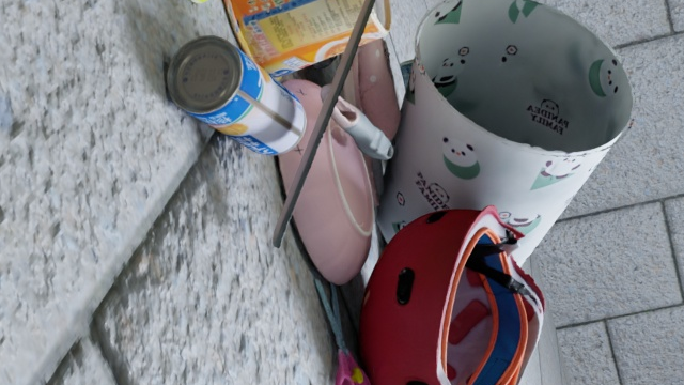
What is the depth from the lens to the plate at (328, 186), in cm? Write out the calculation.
Edge pixels: (292, 78), (350, 281)
Real size across the view ≈ 19.2 cm
Apparent size = √((350 − 292)² + (281 − 78)²) = 211 px
Focal length ≈ 980 px
Distance from the camera = focal length × real size / apparent size = 980 × 19.2 / 211 = 89.2 cm
